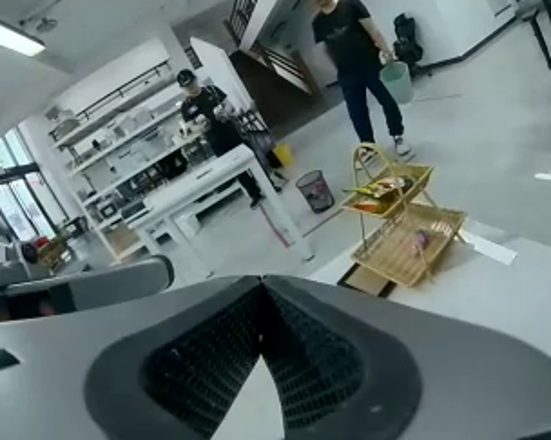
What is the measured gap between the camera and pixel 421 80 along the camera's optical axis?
11.964 ft

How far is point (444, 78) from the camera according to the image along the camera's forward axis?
10.050ft

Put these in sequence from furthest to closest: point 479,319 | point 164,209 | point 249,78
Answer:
point 249,78 > point 164,209 > point 479,319

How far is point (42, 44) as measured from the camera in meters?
1.690

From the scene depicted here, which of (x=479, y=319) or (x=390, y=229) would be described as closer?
(x=479, y=319)

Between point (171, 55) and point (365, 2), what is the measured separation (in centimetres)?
361.6

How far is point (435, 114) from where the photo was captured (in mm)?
2401

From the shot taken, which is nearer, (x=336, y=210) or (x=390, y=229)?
(x=390, y=229)

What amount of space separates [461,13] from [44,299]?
5.136 meters

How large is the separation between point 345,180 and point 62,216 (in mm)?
5539

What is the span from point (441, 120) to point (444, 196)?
1211 mm

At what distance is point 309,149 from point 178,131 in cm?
176.9

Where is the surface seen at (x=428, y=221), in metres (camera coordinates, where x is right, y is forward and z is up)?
(0.429, 0.736, -0.022)

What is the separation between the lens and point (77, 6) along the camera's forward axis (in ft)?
6.097

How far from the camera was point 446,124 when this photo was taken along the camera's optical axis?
6.992 ft

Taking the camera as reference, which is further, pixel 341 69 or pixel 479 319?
pixel 341 69

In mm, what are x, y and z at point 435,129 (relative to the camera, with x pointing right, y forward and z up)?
(1453, 2172, 739)

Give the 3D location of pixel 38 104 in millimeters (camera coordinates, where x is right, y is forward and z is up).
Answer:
(-3459, 2943, 1456)

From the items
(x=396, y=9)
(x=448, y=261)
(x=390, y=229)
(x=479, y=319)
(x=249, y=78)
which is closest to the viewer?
(x=479, y=319)

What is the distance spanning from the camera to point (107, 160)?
3.230 m

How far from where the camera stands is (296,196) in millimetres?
2630

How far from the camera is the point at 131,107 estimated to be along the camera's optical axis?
10.436 feet

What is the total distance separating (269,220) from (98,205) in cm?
254.8
